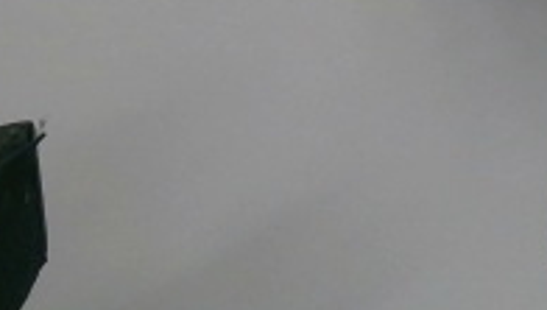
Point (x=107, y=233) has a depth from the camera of 0.202 meters.
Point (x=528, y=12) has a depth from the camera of 0.294 meters.
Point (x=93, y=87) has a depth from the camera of 0.240 meters.
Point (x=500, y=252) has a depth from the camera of 0.212 meters.
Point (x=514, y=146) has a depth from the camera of 0.241 meters.
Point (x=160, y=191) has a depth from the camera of 0.214 meters.
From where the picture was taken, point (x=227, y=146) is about 0.229 meters away.
